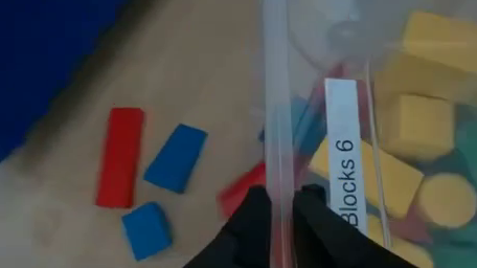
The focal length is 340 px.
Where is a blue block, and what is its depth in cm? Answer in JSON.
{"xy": [171, 168], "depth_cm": 28.9}
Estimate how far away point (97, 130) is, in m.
0.310
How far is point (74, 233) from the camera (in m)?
0.284
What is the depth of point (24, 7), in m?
0.228
